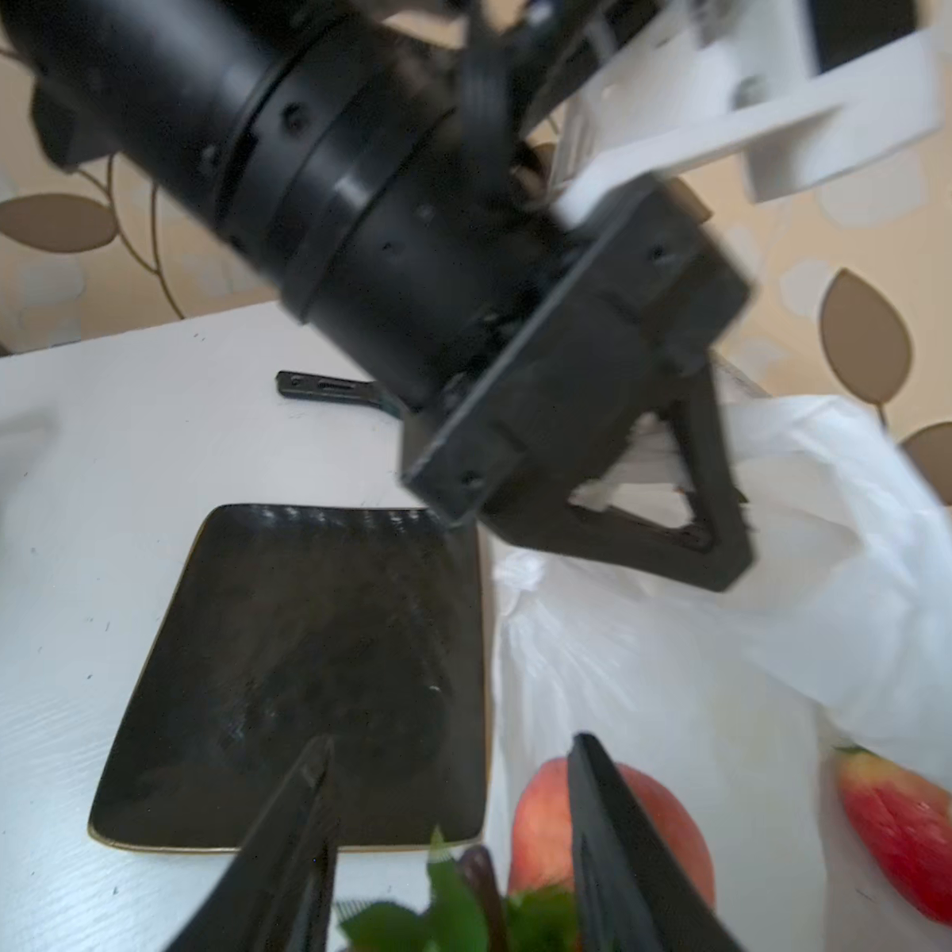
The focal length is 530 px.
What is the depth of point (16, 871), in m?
0.268
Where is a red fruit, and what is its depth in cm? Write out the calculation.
Position in the image: (893, 804)
Edges: (878, 862), (950, 816)
Size in pixels = √((950 - 878)² + (862 - 816)²) = 85 px
True size ≈ 4.2 cm
Distance from the camera = focal length × true size / size in pixels = 530 × 4.2 / 85 = 26.2 cm
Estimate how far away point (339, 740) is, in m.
0.301
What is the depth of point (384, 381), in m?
0.125
